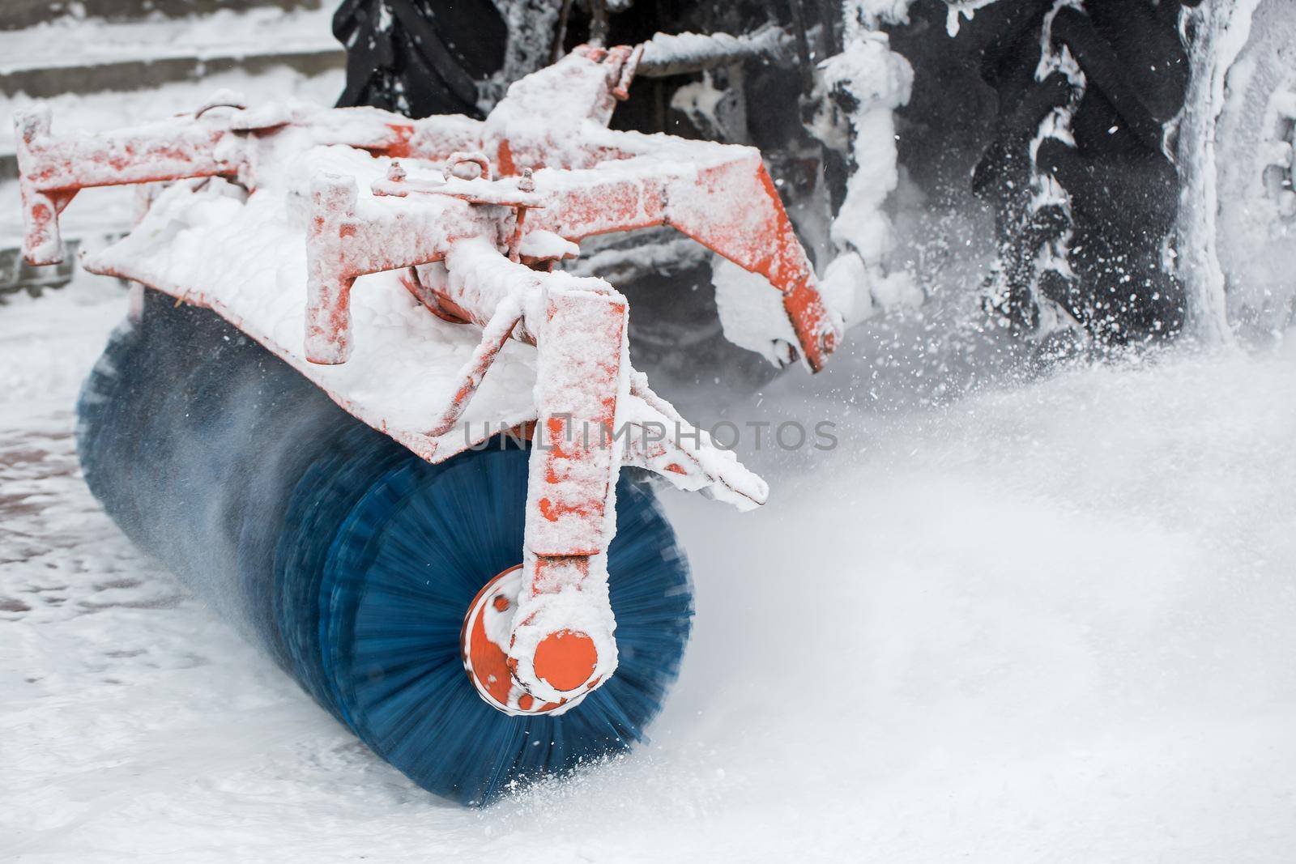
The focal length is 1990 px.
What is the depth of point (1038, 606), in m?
3.75
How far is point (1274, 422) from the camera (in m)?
3.88
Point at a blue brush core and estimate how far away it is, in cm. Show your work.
Position in the image: (363, 551)
Endpoints: (88, 380), (643, 732)
Size in the image = √((643 - 88)² + (732 - 380)²) = 657 px
Actual size ≈ 115.0 cm
Depth = focal length × actual size / size in the image = 1990 × 115.0 / 657 = 348.3 cm
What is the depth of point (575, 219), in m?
3.74
